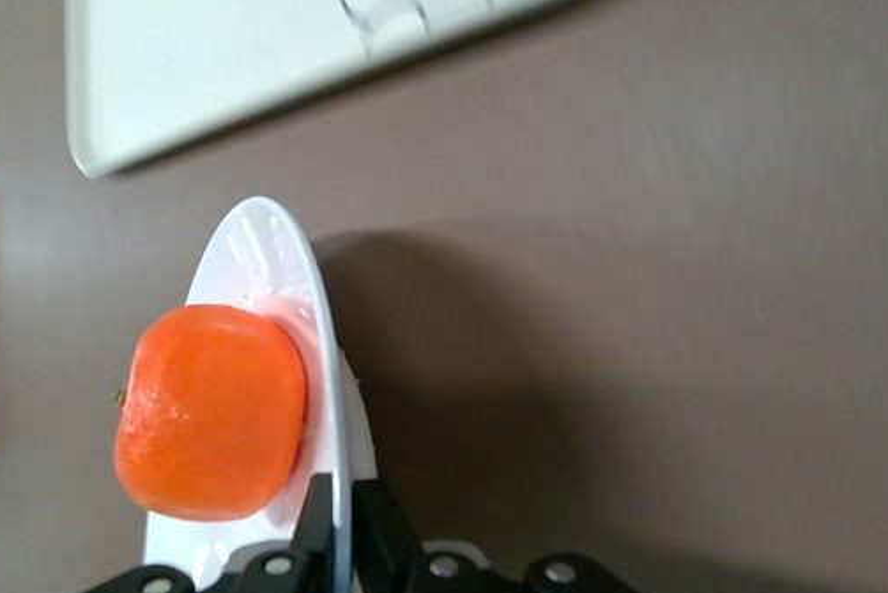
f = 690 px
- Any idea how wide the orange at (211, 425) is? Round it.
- About 5 cm
